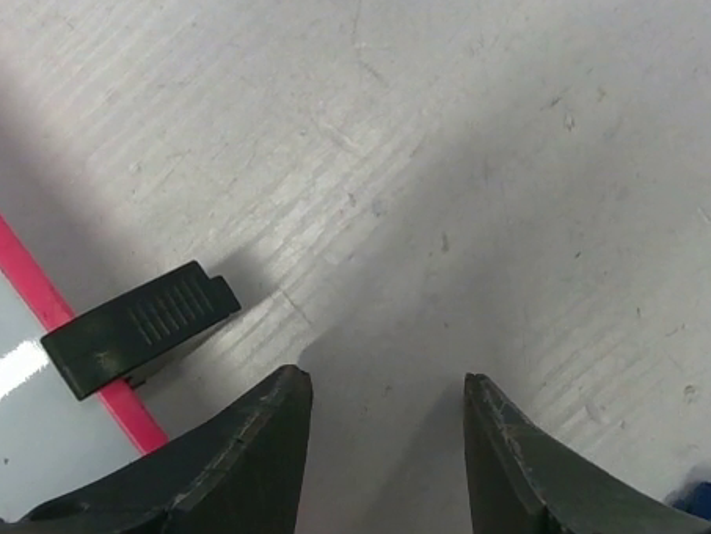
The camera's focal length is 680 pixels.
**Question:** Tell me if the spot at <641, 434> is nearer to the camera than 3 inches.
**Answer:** no

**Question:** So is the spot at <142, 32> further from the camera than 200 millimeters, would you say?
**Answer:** no

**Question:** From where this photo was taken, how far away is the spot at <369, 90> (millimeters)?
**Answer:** It's 147 millimeters away.

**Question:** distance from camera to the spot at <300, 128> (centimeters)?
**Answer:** 14.9 centimeters, roughly.

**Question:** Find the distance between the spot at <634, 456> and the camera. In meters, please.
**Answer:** 0.147 meters from the camera.

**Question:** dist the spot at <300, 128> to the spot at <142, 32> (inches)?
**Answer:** approx 1.5 inches

